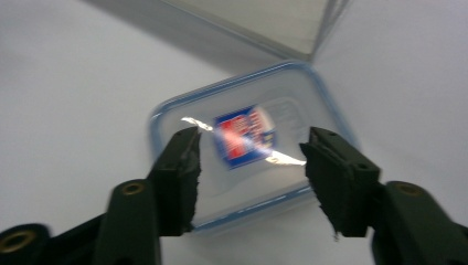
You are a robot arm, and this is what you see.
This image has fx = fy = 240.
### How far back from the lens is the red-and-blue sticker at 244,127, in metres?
0.159 m

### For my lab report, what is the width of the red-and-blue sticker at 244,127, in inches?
1.5 in

